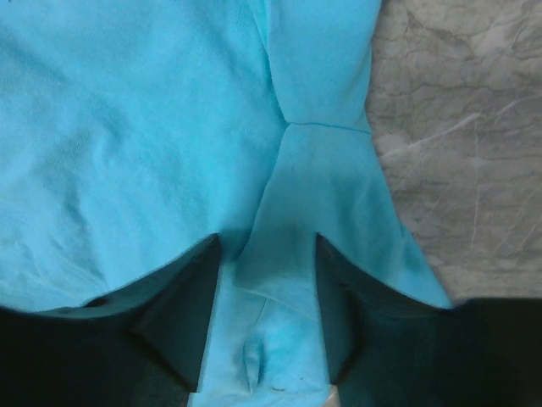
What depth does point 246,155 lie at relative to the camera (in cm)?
14.2

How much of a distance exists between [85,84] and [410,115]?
146mm

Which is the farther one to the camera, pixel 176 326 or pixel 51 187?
pixel 51 187

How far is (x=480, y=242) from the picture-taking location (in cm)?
16.8

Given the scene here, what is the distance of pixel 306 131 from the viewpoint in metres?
0.136

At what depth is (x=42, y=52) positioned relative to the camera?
0.467 feet

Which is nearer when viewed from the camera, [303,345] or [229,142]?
[229,142]

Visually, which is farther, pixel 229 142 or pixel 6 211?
pixel 6 211

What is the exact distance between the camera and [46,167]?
0.167m

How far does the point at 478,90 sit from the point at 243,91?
3.91 inches

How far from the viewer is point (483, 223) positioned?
0.163 metres

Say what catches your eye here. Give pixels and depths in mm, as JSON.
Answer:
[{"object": "turquoise t-shirt", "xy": [288, 204], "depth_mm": 145}]

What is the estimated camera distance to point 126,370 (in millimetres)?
62

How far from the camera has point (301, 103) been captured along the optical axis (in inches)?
5.16

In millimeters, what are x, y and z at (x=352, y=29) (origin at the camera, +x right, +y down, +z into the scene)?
(27, -63, 120)

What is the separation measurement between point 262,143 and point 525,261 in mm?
147

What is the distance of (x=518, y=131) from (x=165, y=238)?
17.5cm

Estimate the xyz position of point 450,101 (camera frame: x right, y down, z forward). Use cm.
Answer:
(7.5, -4.3, 14.3)
